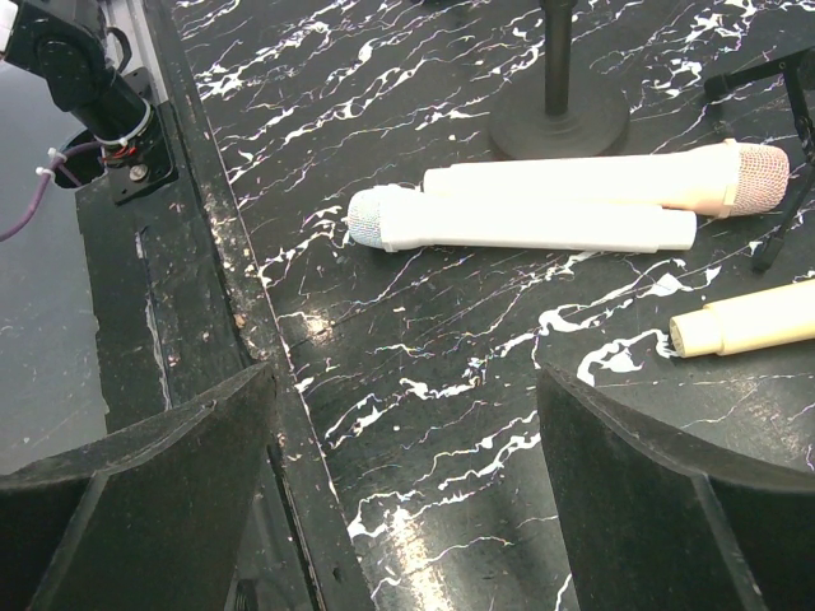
axial distance tip to the white microphone @ (391, 217)	0.195 m
the white microphone @ (391, 217) left-right offset	left 0.011 m
